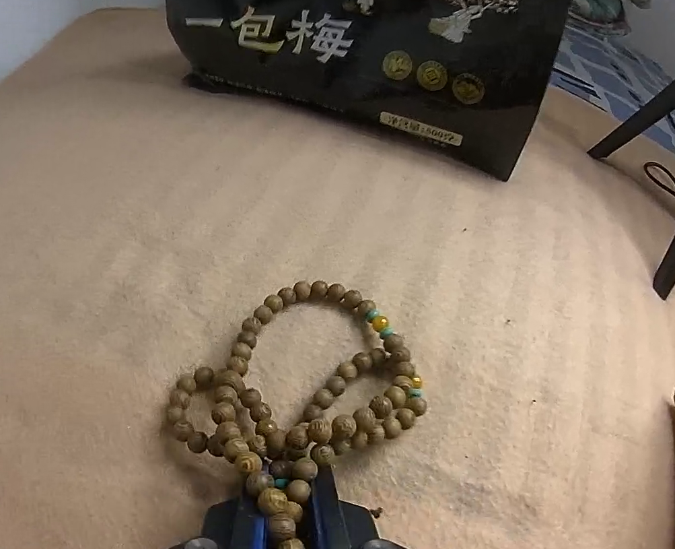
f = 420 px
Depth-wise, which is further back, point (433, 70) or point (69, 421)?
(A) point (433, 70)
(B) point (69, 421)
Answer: A
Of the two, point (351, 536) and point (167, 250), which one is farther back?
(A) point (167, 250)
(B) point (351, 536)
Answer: A
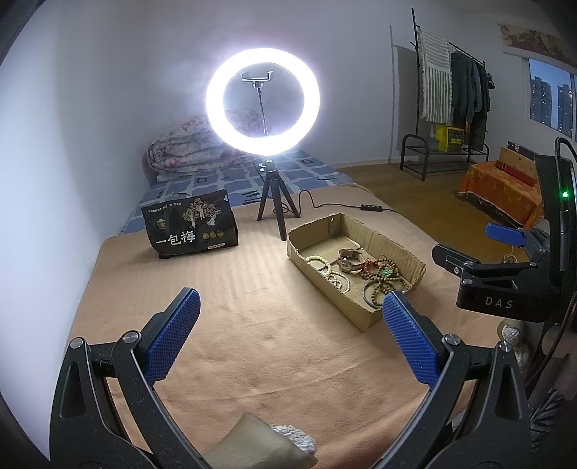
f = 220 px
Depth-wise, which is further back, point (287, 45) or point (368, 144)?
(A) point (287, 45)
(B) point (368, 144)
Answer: B
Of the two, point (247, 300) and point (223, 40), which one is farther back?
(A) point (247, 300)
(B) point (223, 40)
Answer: B
